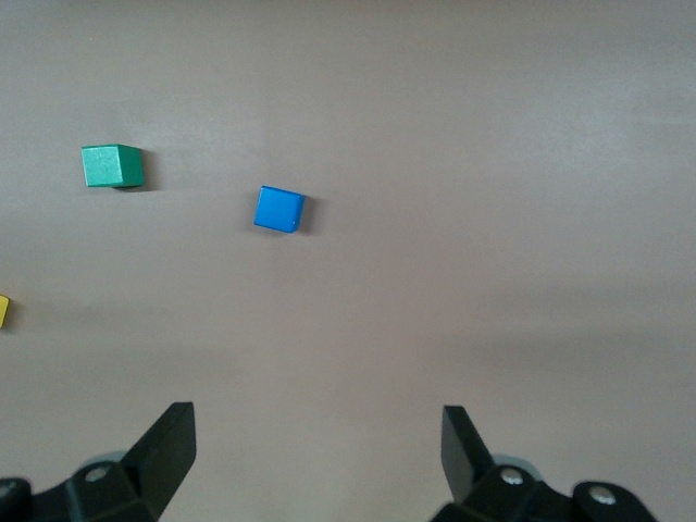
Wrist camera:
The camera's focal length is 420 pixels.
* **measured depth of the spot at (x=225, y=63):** 54.2 cm
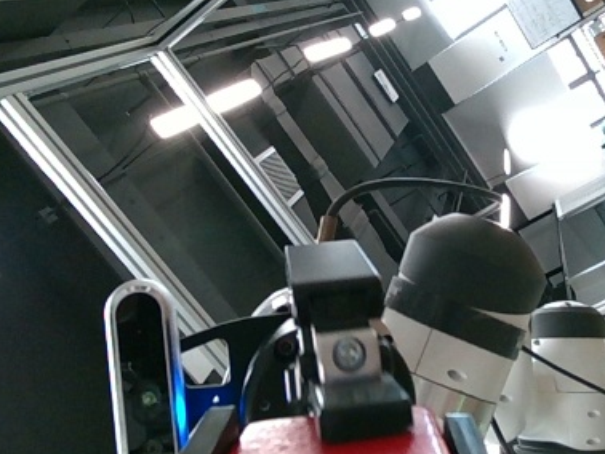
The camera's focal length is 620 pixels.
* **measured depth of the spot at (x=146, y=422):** 22.7 cm
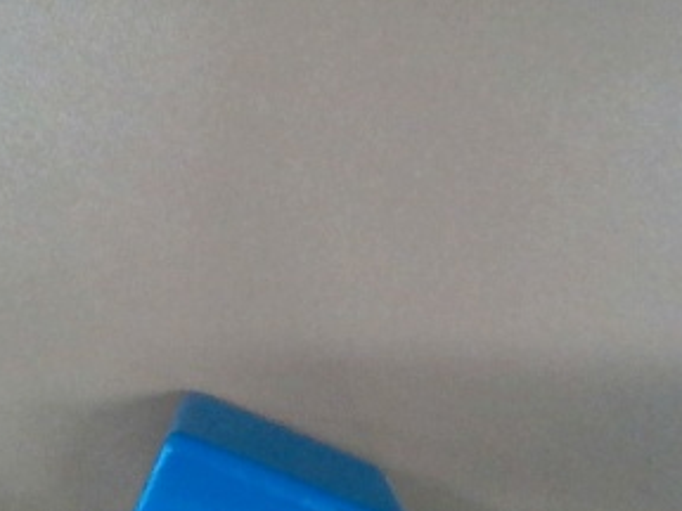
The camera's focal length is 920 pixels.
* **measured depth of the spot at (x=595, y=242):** 21.7 cm
